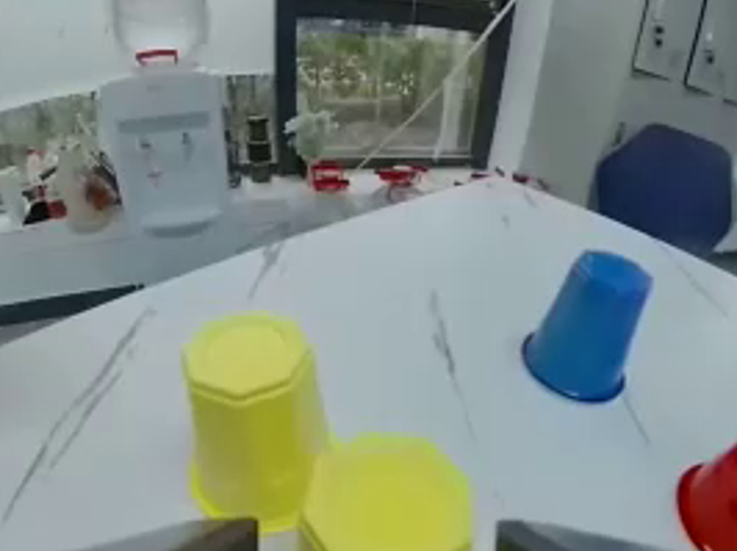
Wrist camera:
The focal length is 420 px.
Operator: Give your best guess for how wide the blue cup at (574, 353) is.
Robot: About 51 millimetres
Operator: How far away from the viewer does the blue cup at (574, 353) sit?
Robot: About 236 millimetres
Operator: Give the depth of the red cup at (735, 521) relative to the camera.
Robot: About 149 millimetres
